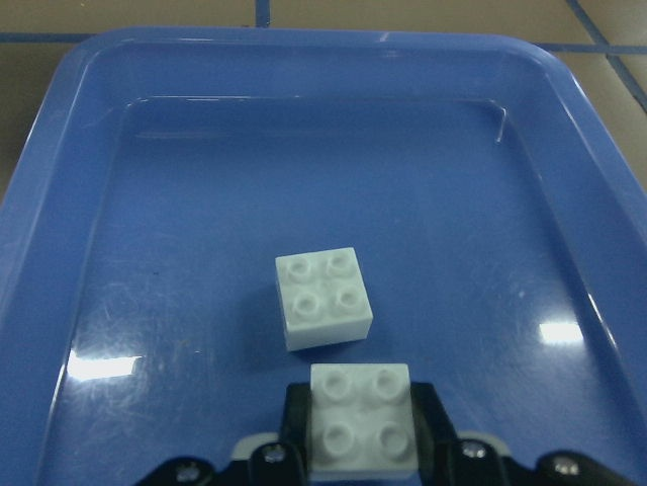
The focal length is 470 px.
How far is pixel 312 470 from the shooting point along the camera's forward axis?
5.25 inches

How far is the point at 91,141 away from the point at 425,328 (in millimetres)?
176

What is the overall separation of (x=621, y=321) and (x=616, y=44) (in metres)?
0.241

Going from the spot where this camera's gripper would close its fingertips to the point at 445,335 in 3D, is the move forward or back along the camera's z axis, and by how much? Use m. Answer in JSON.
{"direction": "forward", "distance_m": 0.032}

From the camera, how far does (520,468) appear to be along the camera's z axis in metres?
0.114

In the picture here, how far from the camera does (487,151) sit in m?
0.257

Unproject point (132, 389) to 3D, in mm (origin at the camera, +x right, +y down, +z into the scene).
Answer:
(-70, 53, 170)

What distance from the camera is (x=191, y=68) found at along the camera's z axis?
25.3cm

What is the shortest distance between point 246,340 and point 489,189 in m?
0.144

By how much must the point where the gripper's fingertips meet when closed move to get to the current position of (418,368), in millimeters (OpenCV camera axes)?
(24, -9, 23)

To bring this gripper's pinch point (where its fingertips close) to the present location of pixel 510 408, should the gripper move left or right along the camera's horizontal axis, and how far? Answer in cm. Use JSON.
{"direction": "right", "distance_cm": 5.7}

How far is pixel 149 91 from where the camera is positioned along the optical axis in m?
0.258

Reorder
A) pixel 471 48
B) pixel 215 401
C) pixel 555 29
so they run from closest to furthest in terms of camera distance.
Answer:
pixel 215 401, pixel 471 48, pixel 555 29

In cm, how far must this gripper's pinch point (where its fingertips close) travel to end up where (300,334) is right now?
3.4

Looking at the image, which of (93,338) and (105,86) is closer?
(93,338)

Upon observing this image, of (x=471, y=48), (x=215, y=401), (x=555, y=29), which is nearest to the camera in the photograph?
(x=215, y=401)

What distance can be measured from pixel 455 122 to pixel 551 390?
0.154 metres

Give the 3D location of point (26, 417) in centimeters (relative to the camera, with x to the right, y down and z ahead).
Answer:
(-9.9, 5.8, 15.5)

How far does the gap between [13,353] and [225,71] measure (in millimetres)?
172

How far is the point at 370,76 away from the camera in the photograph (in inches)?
10.48

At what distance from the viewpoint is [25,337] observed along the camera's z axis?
0.161m

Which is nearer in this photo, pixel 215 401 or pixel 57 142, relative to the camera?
pixel 215 401

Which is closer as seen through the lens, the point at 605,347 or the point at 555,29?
the point at 605,347

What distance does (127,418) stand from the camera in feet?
0.540

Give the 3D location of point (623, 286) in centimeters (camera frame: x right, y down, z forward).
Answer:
(12.4, 1.8, 19.5)

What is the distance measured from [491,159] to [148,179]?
0.585 feet

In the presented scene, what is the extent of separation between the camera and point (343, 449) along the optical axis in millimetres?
134
